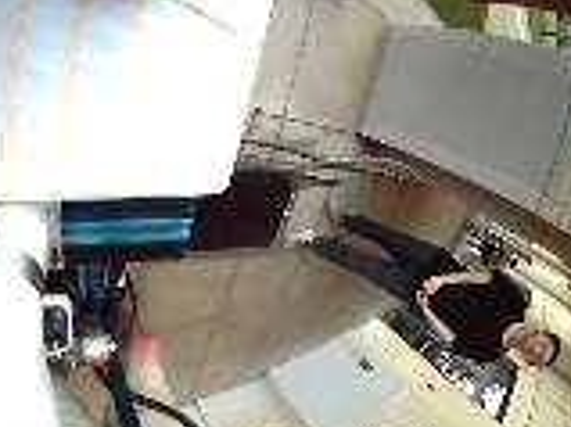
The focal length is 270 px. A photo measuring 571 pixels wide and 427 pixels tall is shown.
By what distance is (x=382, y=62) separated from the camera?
5.034 feet

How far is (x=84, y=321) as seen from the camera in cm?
46.7

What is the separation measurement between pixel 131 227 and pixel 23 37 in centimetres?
32.4

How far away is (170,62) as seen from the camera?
0.258 m

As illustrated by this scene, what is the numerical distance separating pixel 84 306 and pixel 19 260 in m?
0.336

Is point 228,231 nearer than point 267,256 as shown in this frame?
Yes

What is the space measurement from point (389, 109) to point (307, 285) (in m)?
1.521

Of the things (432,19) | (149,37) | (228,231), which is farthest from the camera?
(432,19)

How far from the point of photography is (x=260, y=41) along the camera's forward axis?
31.3 centimetres

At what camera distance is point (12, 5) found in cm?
12.1

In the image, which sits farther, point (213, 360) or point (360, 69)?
point (213, 360)

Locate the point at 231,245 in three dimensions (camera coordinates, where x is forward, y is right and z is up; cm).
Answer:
(87.1, -17.0, -10.7)

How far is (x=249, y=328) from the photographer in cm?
216.1

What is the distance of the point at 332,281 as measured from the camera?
2611 mm

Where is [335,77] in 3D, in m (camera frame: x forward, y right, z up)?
(1.402, 0.307, 0.745)

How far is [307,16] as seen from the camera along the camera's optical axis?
3.605 ft

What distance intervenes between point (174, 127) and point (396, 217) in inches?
109.48
